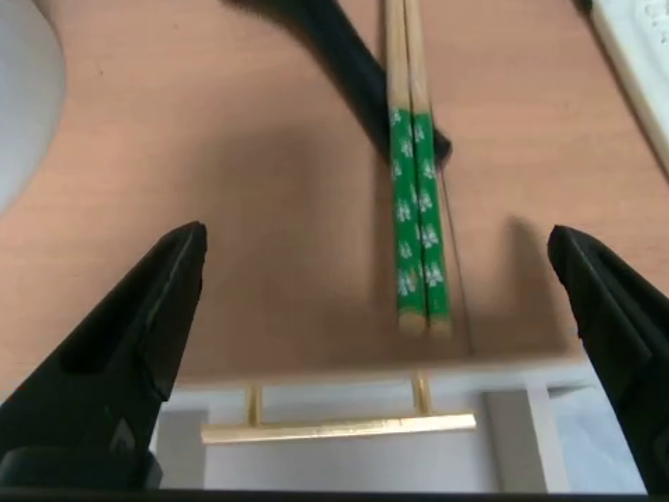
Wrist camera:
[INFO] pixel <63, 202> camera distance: 17.6 centimeters
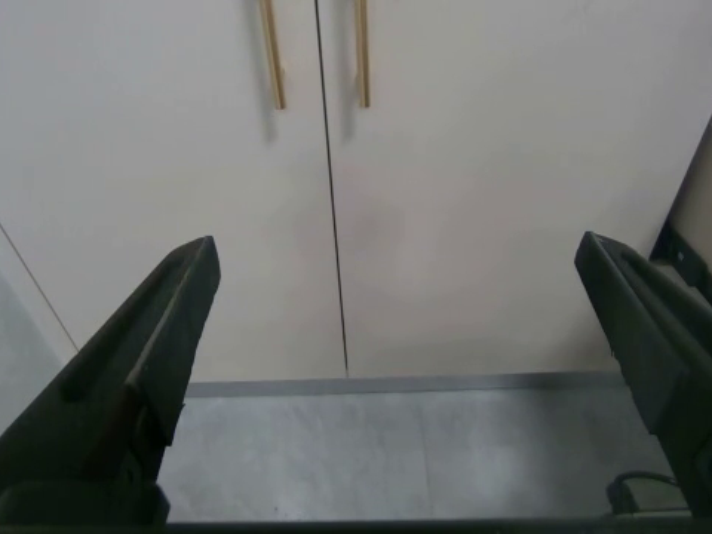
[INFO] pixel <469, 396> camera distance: 86.8 centimeters
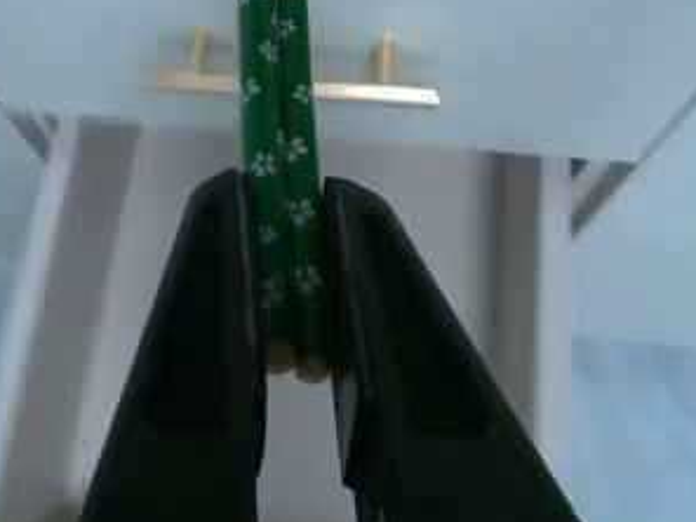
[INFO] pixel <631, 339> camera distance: 98.0 centimeters
